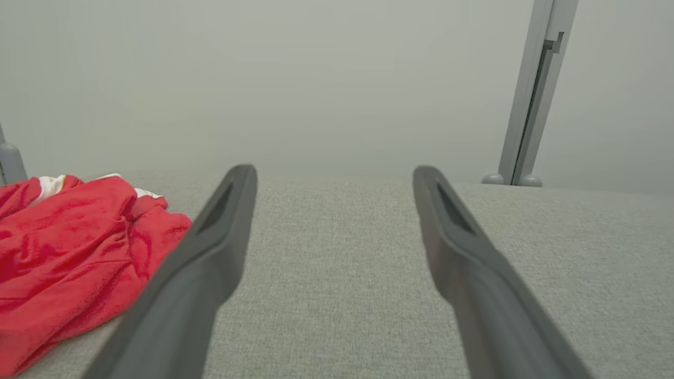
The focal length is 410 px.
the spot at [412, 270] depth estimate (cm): 32.0
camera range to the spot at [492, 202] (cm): 42.5
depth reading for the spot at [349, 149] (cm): 76.5
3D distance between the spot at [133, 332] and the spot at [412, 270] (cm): 27.3
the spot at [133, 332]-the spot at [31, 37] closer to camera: spot at [133, 332]
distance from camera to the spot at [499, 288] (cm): 7.1
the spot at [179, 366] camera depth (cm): 6.6
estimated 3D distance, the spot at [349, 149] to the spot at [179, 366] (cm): 70.9
